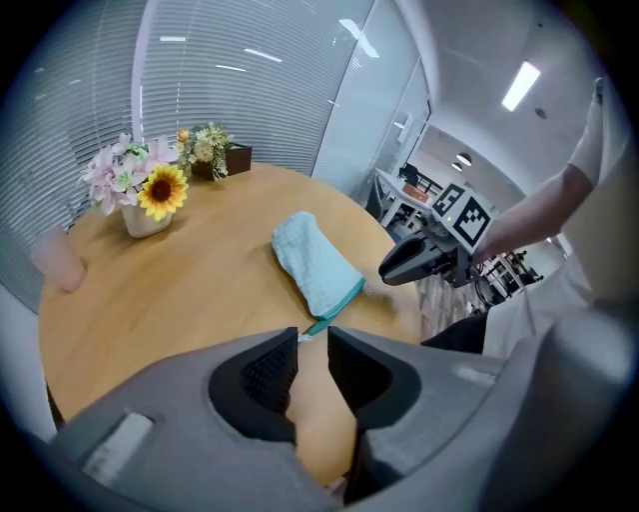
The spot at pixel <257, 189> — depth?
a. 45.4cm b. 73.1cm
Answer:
a. 45.4cm
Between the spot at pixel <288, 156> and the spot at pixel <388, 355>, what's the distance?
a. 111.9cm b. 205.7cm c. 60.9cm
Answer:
a. 111.9cm
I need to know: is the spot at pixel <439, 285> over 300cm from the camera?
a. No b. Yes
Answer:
a. No
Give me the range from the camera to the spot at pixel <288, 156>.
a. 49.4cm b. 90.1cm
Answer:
b. 90.1cm
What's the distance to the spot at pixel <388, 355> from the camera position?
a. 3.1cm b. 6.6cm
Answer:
b. 6.6cm
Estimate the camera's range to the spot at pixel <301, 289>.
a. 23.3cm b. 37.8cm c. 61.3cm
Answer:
a. 23.3cm
